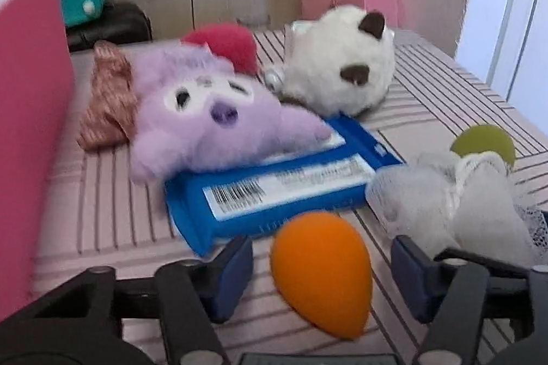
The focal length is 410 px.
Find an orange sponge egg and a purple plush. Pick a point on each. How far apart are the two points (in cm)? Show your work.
Orange sponge egg: at (320, 260), depth ≈ 14.3 cm
Purple plush: at (208, 120), depth ≈ 18.6 cm
Offset in the image plane ≈ 7.5 cm
Depth offset = 18.6 - 14.3 = 4.3 cm
Distance = sqrt(offset in the image plane^2 + depth offset^2) = sqrt(7.5^2 + 4.3^2) = 8.6 cm
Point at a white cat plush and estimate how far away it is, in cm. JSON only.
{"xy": [341, 56], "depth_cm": 25.4}
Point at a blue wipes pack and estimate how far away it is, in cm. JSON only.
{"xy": [211, 206], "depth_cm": 18.2}
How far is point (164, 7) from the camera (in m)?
0.985
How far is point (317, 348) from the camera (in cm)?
15.0
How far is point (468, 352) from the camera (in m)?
0.062
